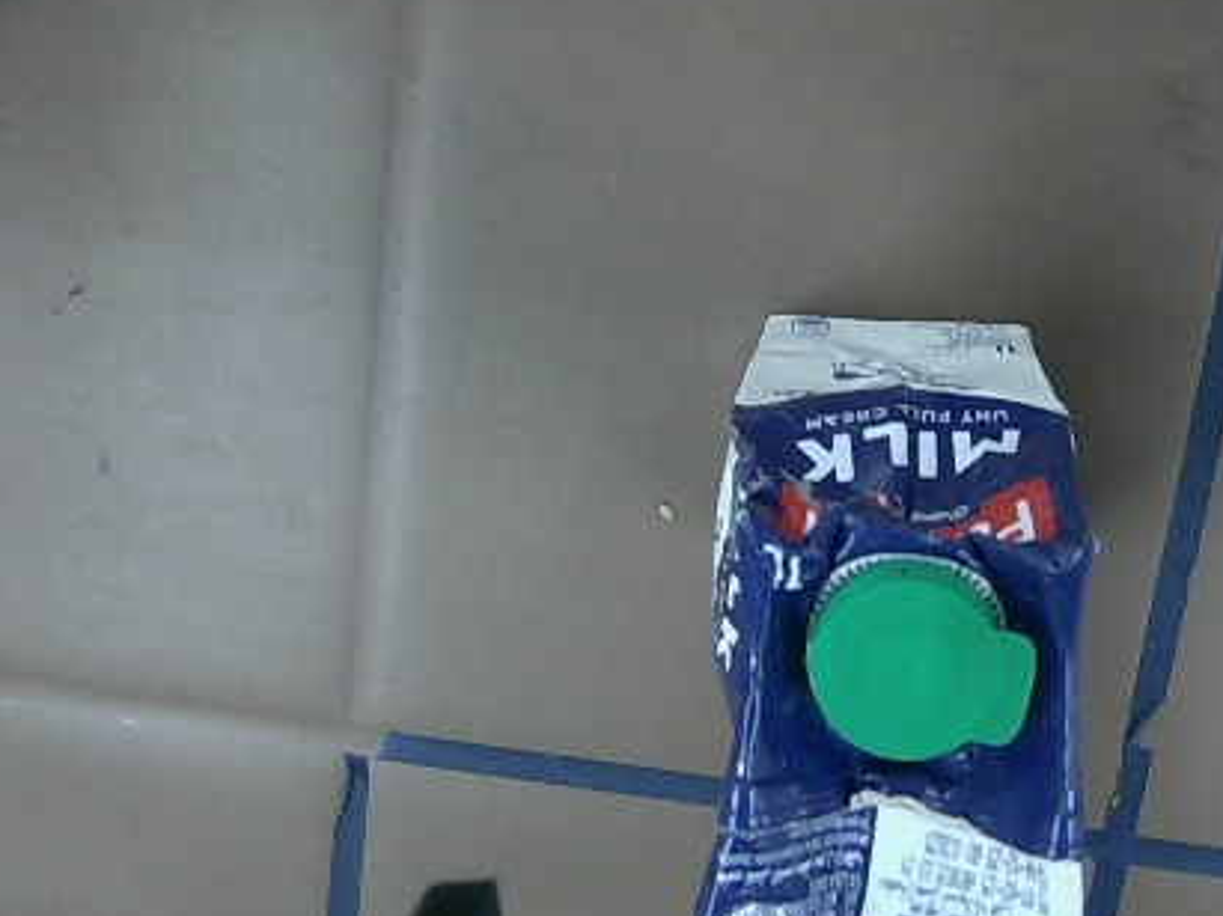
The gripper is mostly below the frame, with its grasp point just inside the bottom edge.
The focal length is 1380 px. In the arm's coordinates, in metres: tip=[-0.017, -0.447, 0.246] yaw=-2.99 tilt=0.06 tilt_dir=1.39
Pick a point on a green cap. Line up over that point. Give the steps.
Green cap: at (915, 664)
Where the gripper would land: (899, 724)
Offset right in the image: about 0.003 m
Offset up in the image: about 0.011 m
Image right, in the arm's axes = (cos(yaw), sin(yaw)) = (cos(-2.99), sin(-2.99)) = (-0.989, -0.151)
Image up, in the arm's axes = (-sin(yaw), cos(yaw)) = (0.151, -0.989)
Move = offset right * image right + offset up * image up = 0.003 * (-0.989, -0.151) + 0.011 * (0.151, -0.989) = (-0.001, -0.011) m
Goal = tip + move = (-0.017, -0.447) + (-0.001, -0.011) = (-0.018, -0.458) m
Distance to move = sqrt((-0.001)^2 + (-0.011)^2) = 0.011 m
Lined up already (within 0.02 m)? 0.011 < 0.02, so yes
